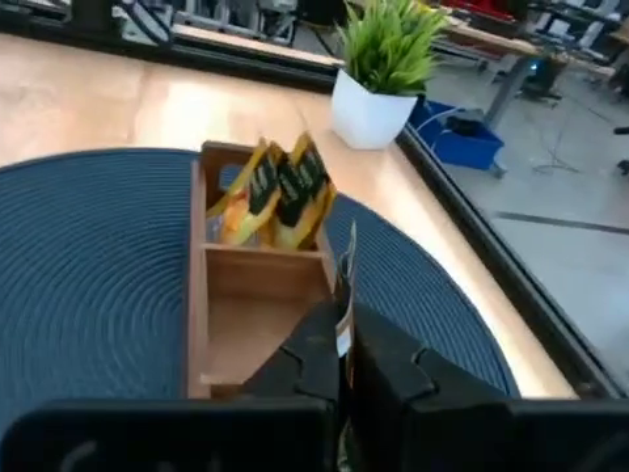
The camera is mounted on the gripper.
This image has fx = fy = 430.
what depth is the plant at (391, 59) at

16.2 in.

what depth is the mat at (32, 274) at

9.1 in.

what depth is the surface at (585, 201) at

107.0 in.

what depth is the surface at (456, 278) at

13.4 in.

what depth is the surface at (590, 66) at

100.3 in.

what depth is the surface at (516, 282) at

13.2 in.

